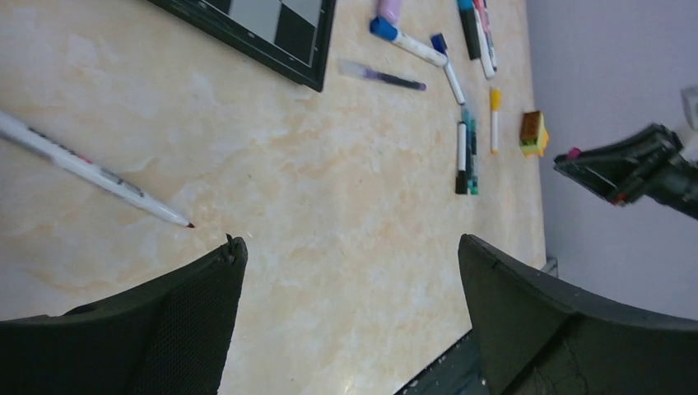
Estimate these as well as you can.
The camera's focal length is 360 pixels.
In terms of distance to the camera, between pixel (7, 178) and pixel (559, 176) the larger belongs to pixel (559, 176).
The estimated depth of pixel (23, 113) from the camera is 0.175 m.
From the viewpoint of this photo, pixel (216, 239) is 0.244 m away.
